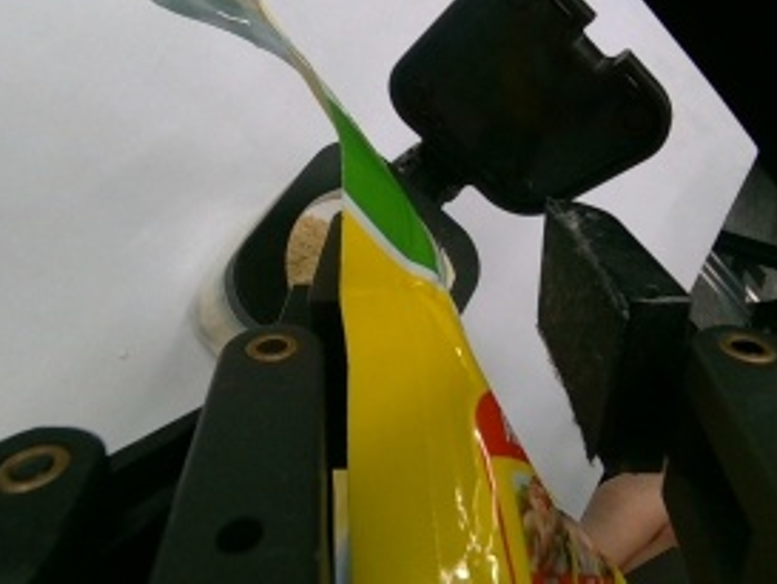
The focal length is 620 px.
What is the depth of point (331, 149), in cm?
21.0
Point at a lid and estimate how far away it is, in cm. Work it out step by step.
Location: (530, 86)
Edge pixels: (446, 8), (603, 182)
Size in the image = sqrt((603 - 446)^2 + (182 - 8)^2) = 234 px
Actual size: about 7.2 cm
Distance from the camera = focal length * actual size / size in the image = 620 * 7.2 / 234 = 19.1 cm
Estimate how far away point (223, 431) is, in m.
0.061
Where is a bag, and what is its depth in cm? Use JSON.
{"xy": [416, 414], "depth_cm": 7.5}
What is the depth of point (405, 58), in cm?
19.7
